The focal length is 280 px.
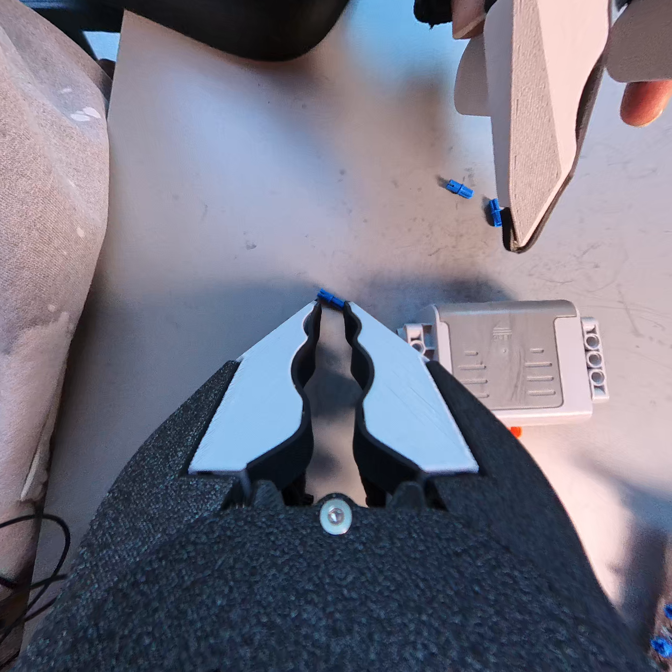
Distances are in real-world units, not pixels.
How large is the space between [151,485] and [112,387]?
4.63 inches

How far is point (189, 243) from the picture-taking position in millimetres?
158

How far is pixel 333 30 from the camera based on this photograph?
174 mm

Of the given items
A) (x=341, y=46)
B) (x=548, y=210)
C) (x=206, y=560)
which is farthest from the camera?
(x=341, y=46)

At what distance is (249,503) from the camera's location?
6.4cm

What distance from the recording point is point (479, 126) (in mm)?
169

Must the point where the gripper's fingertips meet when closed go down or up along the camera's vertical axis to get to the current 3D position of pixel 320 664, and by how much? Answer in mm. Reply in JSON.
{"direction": "down", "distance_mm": 57}

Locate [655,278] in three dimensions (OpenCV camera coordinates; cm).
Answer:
(18.2, -3.3, 16.1)

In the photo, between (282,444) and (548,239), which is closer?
(282,444)

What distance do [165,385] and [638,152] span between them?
0.304 metres

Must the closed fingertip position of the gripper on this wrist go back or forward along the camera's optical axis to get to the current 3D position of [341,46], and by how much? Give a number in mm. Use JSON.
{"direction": "forward", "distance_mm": 20}

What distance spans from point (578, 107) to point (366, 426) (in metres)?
0.104

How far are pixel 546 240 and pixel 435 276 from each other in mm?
69

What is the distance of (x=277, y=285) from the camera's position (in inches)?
6.16

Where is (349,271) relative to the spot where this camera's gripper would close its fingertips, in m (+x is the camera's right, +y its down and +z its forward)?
(0.007, -0.022, 0.005)

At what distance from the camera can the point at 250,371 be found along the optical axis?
92mm

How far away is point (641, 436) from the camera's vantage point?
0.151 meters

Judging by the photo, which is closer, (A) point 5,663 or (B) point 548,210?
(B) point 548,210

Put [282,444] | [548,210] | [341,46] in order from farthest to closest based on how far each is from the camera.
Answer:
[341,46] > [548,210] > [282,444]

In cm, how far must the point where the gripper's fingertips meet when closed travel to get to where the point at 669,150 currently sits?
22.3

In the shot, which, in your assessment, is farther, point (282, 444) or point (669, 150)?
point (669, 150)

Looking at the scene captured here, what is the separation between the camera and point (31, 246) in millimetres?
116

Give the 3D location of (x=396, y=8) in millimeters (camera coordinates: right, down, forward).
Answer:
(38, -205, 176)

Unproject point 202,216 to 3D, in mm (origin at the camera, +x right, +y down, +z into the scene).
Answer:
(-76, -67, 160)

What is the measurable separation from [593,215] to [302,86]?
18.8 centimetres

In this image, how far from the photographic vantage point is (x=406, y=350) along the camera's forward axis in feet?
0.332

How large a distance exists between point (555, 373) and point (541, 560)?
0.096 metres
